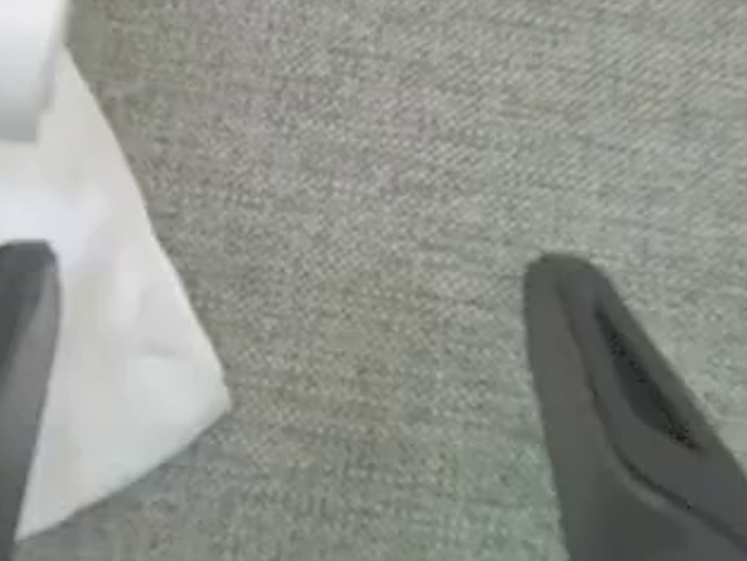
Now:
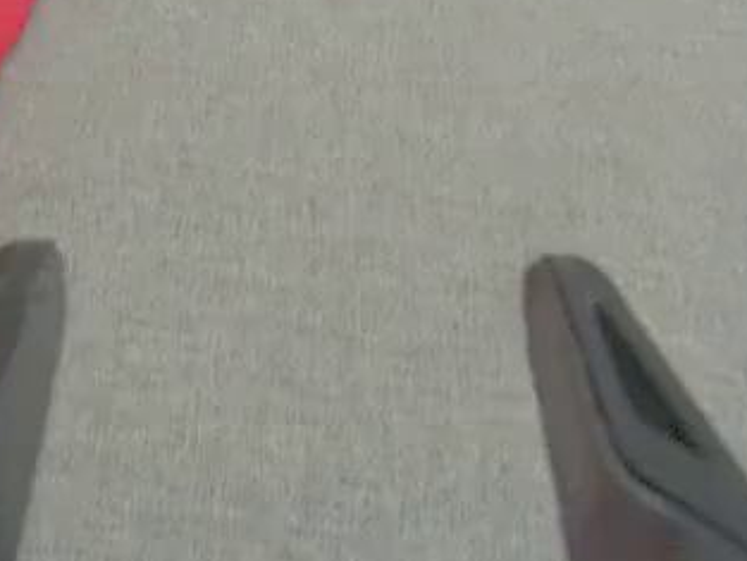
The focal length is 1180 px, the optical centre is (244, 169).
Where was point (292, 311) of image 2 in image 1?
out of view
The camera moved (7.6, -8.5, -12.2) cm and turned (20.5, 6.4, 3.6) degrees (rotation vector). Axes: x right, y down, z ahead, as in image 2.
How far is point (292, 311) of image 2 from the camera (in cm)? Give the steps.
Match in image 1: out of view, so can't triangulate
Depth by eye ≈ 30.9 cm
